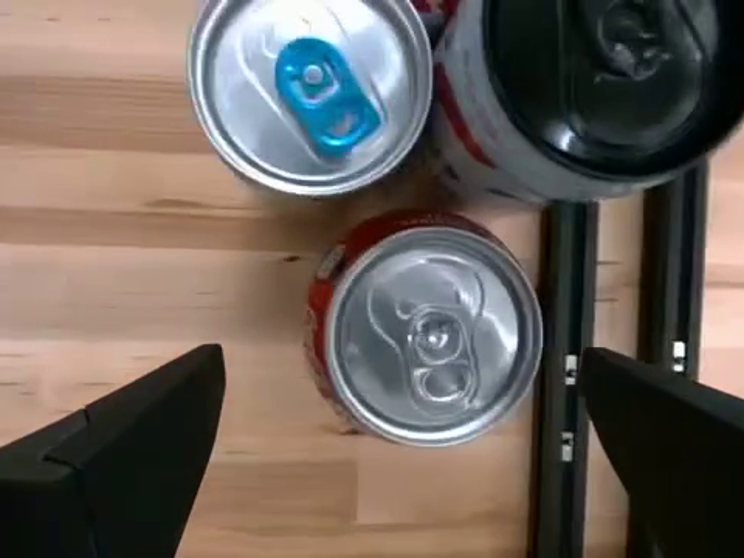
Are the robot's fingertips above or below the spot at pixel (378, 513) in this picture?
above
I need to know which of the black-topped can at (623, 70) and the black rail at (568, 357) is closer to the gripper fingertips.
the black-topped can
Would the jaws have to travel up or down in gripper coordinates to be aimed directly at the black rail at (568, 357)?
down
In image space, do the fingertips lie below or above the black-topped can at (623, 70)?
below
